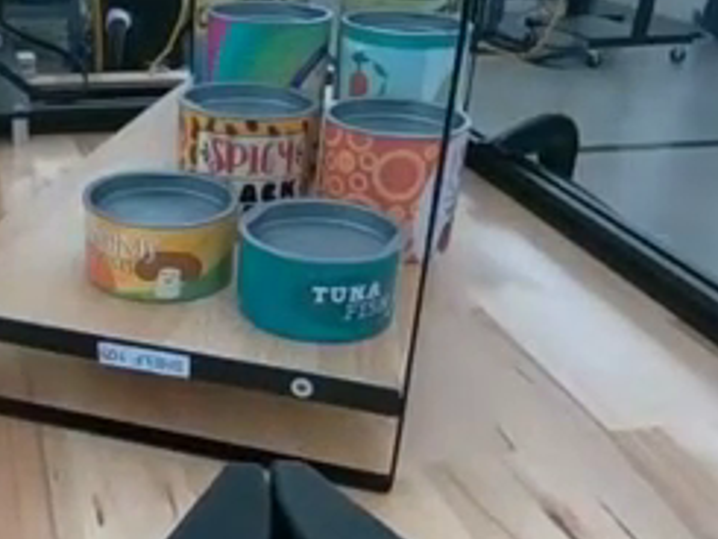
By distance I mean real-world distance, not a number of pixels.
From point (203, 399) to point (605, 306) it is 24.0 cm.
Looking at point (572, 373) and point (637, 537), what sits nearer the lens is point (637, 537).
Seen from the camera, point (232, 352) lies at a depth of 36.1 cm.
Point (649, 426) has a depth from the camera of 43.0 cm.
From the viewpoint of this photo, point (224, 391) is 39.5 cm away.
